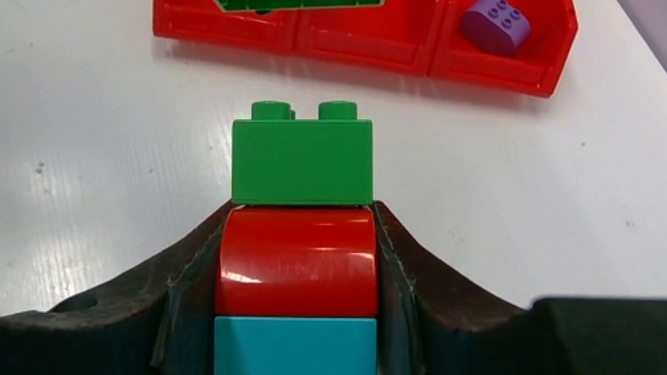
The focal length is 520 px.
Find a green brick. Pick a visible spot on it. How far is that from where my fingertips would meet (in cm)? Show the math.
Where the fingertips would meet: at (306, 210), depth ≈ 14.9 cm
Green brick: at (301, 159), depth ≈ 11.5 cm
Ahead = object depth - fingertip depth = 11.5 - 14.9 = -3.4 cm
Right of the fingertips ≈ 0.0 cm
Down from the fingertips ≈ -1.5 cm
Total distance = sqrt(ahead^2 + right^2 + down^2) = sqrt((-3.4)^2 + 0.0^2 + (-1.5)^2) = 3.7 cm
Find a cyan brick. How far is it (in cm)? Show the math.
Pixel: (295, 363)
Edges: (215, 365), (376, 368)
Size in pixels = sqrt((376 - 215)^2 + (368 - 365)^2) = 161 px
Actual size ≈ 3.1 cm
Distance = focal length * actual size / size in pixels = 520 * 3.1 / 161 = 10.0 cm
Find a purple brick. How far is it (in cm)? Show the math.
Pixel: (496, 25)
Edges: (470, 7), (519, 45)
Size in pixels = sqrt((519 - 470)^2 + (45 - 7)^2) = 62 px
Actual size ≈ 5.8 cm
Distance = focal length * actual size / size in pixels = 520 * 5.8 / 62 = 48.6 cm
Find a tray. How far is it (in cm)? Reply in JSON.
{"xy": [368, 48], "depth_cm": 45.3}
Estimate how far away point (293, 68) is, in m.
0.477
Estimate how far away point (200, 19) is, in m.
0.434
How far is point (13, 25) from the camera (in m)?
0.451
